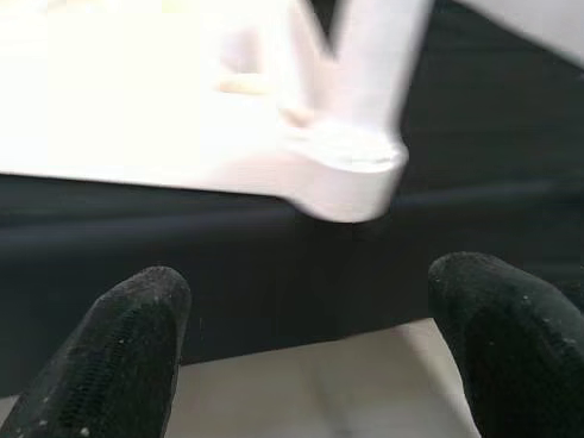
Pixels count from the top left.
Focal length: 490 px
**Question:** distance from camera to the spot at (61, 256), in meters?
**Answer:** 0.217m.

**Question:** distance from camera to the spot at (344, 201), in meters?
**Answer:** 0.259m.

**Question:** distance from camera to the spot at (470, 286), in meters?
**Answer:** 0.085m.

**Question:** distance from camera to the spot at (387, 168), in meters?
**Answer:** 0.251m.

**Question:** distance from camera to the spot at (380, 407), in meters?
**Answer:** 0.921m.

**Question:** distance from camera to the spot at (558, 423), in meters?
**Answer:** 0.064m.

